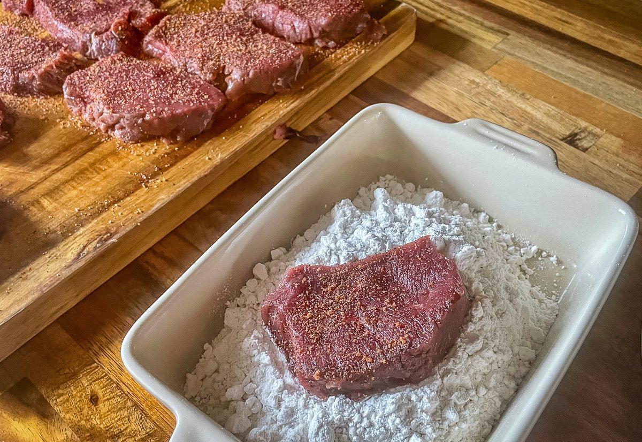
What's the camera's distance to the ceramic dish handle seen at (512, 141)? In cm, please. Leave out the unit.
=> 49.6
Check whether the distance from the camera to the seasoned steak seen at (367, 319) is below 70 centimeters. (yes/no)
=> yes
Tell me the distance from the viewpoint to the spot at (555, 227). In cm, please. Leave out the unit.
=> 48.1
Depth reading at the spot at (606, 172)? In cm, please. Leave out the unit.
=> 55.8
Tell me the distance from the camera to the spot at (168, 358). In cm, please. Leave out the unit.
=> 43.2
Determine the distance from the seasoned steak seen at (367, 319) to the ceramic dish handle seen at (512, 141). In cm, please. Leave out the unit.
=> 15.3
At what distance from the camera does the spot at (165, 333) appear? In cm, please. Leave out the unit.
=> 42.6
